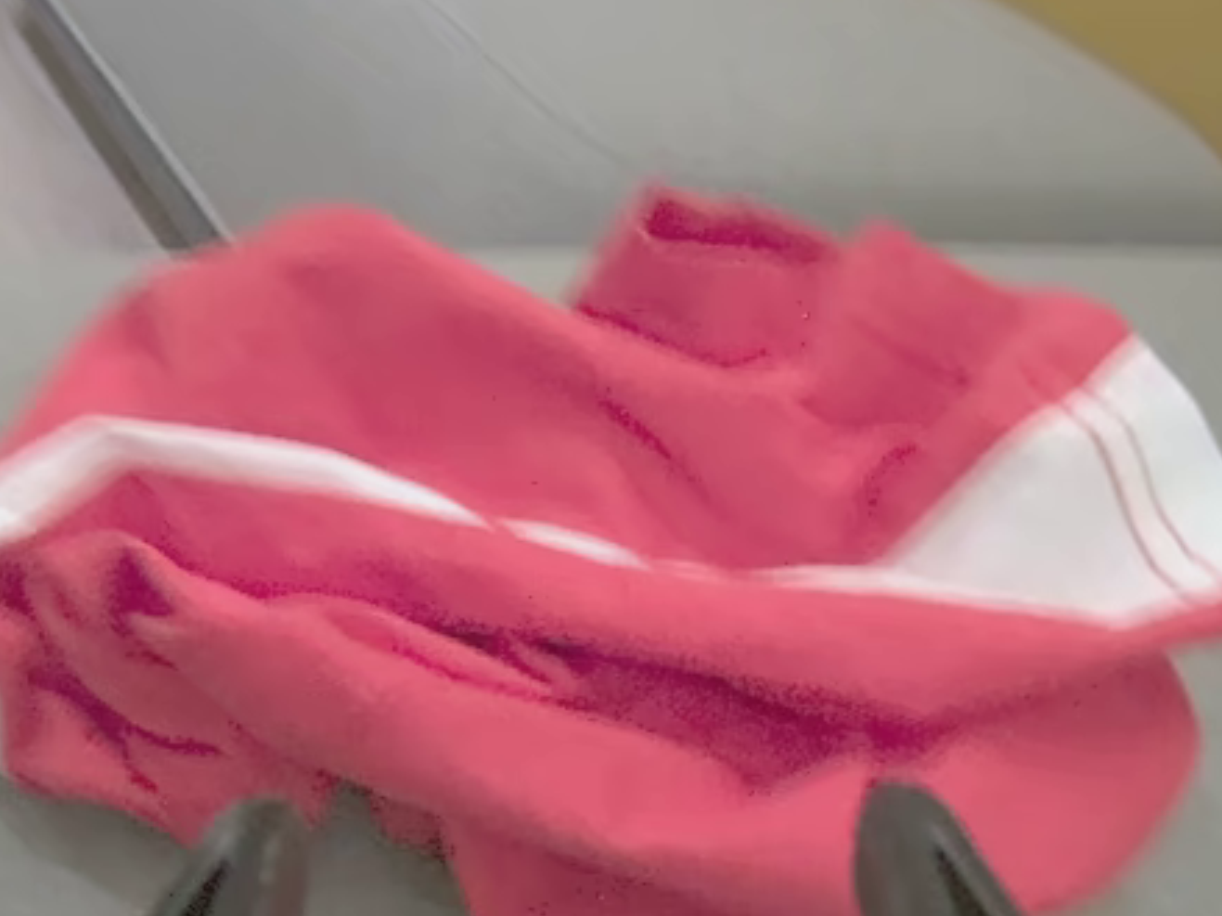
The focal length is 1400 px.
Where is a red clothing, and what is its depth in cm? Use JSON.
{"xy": [775, 530], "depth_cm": 23.4}
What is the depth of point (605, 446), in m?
0.241
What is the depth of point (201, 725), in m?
0.225
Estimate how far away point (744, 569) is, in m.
0.237
